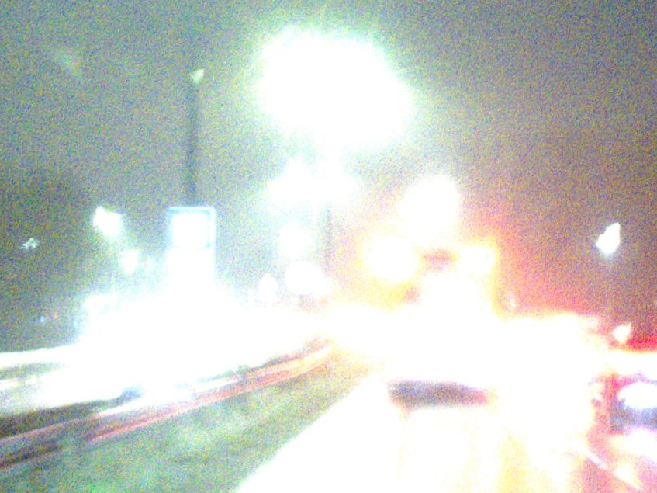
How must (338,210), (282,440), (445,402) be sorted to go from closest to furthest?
(282,440) → (445,402) → (338,210)

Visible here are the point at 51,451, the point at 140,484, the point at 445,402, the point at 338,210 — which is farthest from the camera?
the point at 338,210

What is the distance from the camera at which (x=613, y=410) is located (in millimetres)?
20335

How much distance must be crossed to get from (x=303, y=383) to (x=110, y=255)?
39.8 feet

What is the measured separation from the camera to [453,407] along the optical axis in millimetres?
26699

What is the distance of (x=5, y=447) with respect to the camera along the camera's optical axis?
8.79 m

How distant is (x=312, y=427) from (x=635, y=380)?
540 centimetres

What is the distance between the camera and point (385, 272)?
27.0 metres

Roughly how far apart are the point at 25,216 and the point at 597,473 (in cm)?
5011

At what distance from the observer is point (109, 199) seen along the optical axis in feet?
57.7

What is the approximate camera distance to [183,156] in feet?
58.3

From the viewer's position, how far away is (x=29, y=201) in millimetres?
62537

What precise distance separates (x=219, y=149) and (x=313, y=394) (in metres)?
10.1

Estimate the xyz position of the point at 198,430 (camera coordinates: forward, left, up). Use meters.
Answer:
(15.12, 1.54, -2.09)

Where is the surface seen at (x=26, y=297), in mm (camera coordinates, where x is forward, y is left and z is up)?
(62139, 14305, -2388)

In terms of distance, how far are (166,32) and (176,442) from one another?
581 centimetres

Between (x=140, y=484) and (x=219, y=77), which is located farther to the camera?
(x=219, y=77)

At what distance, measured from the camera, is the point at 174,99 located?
17.7 meters

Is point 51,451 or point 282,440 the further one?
point 282,440

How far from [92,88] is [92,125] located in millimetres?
476

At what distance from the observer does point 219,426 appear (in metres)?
16.4

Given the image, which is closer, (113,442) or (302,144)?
(113,442)

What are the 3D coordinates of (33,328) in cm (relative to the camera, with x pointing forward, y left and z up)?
(5884, 1327, -359)
